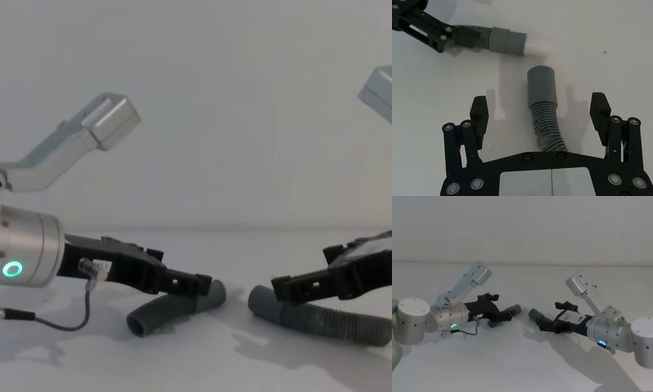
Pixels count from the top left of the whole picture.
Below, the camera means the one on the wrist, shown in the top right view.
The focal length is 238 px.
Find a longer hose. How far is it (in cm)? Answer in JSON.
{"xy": [546, 126], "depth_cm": 17.9}
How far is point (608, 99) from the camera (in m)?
0.22
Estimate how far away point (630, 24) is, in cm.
26.9
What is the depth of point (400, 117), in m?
0.21
